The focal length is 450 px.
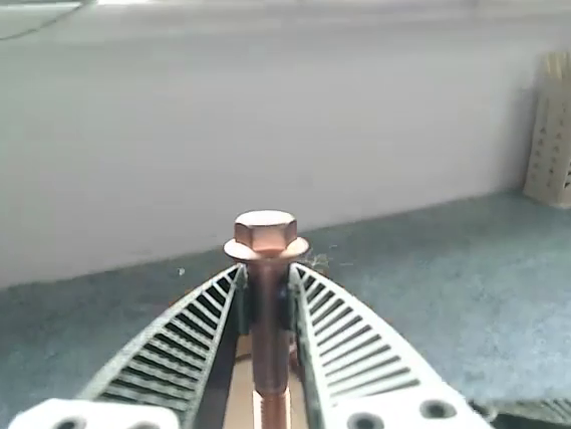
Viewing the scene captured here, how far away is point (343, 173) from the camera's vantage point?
0.562 meters

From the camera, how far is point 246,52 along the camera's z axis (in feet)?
1.513

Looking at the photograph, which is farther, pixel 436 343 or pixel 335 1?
pixel 335 1

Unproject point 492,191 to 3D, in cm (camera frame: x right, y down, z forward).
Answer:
(30.0, -3.4, 66.2)

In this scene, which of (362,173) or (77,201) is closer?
(77,201)

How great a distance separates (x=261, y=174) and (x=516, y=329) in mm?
300

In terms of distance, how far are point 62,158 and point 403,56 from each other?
0.387m

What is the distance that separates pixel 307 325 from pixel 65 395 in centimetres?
32.6

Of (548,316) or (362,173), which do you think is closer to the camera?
(548,316)

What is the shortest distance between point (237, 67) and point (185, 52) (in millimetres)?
55

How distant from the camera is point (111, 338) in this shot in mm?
411

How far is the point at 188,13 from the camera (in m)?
0.408

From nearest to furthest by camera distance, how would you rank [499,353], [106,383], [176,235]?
[106,383]
[499,353]
[176,235]

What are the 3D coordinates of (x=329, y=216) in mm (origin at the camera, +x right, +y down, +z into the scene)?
(57, 3, 582)

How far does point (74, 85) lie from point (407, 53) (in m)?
0.360

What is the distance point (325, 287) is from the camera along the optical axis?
0.379 ft

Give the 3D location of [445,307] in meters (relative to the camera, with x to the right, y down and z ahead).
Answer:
(0.153, 0.089, 0.439)

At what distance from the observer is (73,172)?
0.452 m

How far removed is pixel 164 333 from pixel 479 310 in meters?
0.399

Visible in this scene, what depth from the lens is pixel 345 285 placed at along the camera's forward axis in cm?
47.2

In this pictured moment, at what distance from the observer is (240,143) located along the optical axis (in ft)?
1.639

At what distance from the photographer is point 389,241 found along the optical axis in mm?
548

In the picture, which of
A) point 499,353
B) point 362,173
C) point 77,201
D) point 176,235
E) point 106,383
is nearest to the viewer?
point 106,383
